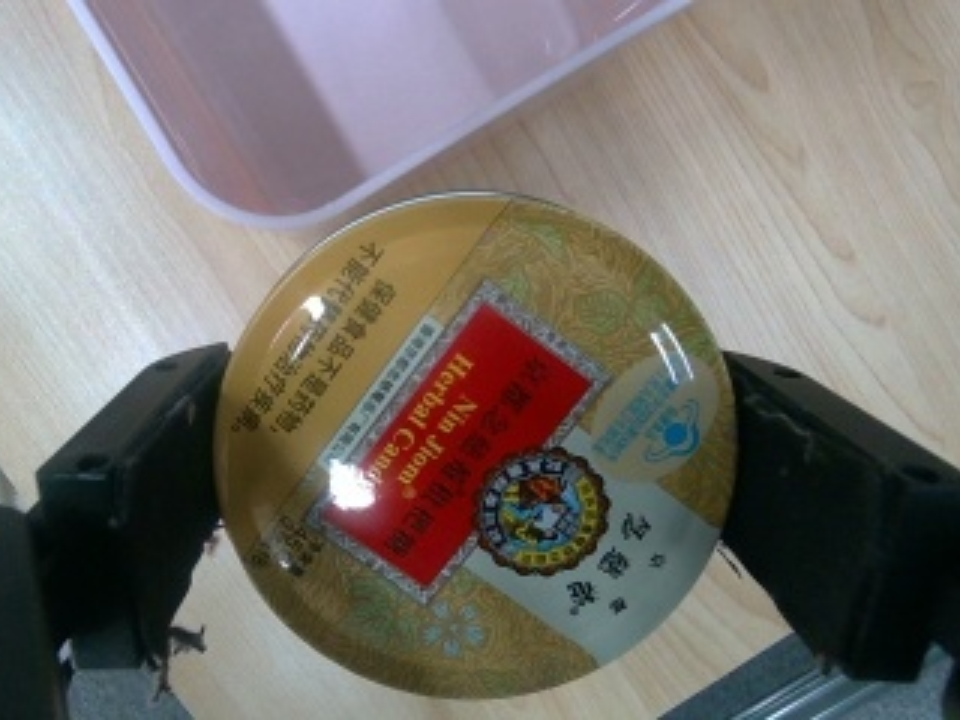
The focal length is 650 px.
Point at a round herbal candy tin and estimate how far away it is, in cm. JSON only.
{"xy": [475, 448], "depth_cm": 8.1}
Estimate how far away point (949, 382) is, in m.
0.30
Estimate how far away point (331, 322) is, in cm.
8.0
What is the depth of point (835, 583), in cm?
7.0
